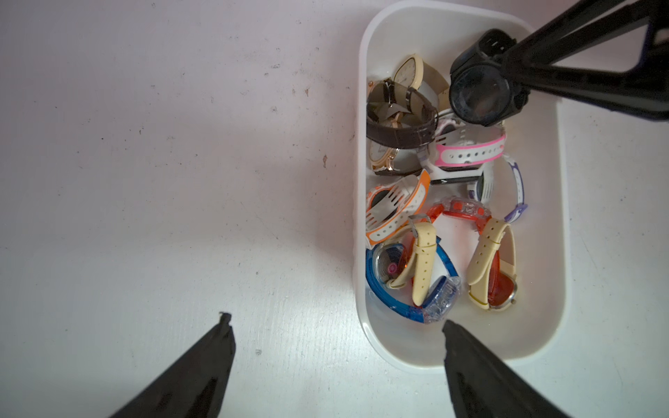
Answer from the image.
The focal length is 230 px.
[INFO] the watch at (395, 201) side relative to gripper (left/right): right
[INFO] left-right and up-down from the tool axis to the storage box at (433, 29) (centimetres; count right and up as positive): 8.0, 12.2
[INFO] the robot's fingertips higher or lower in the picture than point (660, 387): higher
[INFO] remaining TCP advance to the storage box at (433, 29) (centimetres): 16.8
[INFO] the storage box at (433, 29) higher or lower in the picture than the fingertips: higher
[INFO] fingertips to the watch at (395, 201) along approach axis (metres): 0.111
